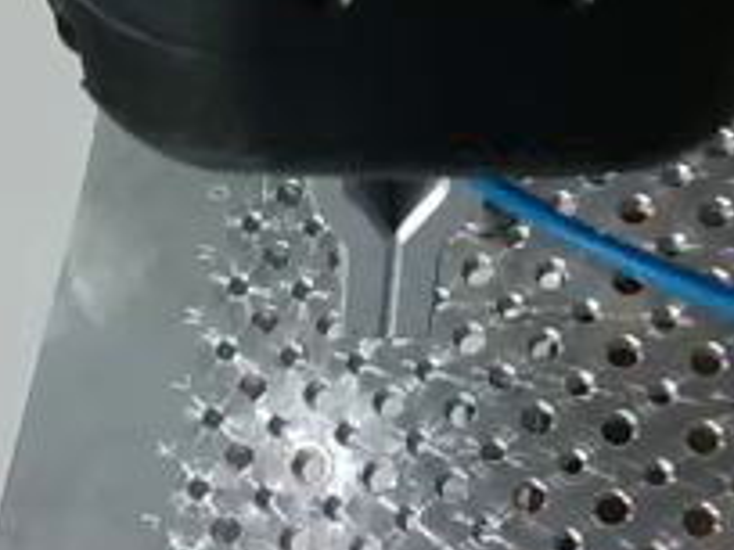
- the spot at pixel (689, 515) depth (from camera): 27 cm
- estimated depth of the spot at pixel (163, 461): 31 cm
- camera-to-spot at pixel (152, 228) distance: 34 cm
